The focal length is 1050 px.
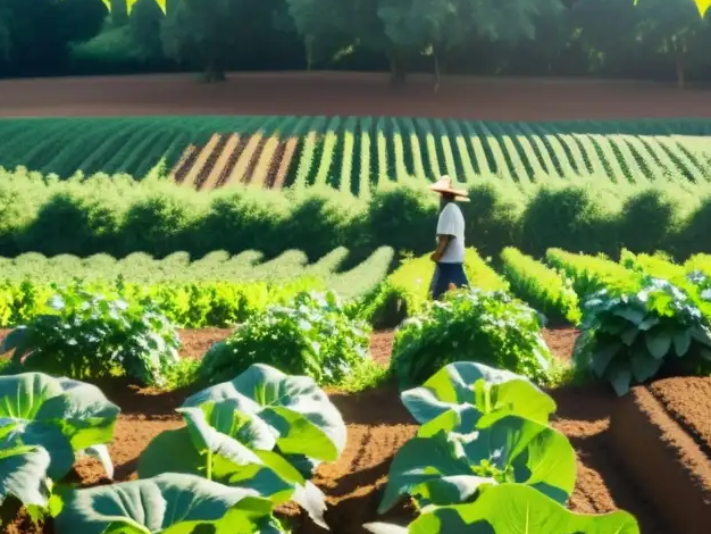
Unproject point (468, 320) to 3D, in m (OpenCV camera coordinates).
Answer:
(0.76, 0.36, 6.99)

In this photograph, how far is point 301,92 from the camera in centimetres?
5466

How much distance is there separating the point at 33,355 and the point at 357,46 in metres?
48.0

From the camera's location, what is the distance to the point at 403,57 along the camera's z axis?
2103 inches

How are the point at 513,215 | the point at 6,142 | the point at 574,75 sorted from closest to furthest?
the point at 513,215 → the point at 6,142 → the point at 574,75

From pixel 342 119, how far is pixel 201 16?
445 inches

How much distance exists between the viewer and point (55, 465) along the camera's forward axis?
337 centimetres

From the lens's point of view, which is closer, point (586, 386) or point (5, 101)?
point (586, 386)

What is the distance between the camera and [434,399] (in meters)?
4.28

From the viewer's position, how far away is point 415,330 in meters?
7.20

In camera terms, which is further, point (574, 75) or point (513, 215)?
point (574, 75)

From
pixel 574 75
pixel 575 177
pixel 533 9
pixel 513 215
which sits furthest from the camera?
pixel 574 75

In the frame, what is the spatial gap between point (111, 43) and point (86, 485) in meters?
57.2

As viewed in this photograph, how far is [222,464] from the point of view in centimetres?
340

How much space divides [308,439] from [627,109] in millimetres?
48893

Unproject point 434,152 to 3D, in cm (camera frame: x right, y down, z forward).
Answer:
(270, -390, 3555)

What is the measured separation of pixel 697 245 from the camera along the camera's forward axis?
23.8 meters

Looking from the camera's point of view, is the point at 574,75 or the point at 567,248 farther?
the point at 574,75

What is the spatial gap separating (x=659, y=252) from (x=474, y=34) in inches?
1321

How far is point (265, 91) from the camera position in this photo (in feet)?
179

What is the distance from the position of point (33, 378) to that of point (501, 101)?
49.8m

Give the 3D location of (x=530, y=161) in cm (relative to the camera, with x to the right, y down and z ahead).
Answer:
(586, -351, 3450)

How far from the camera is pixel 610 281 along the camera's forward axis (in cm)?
927
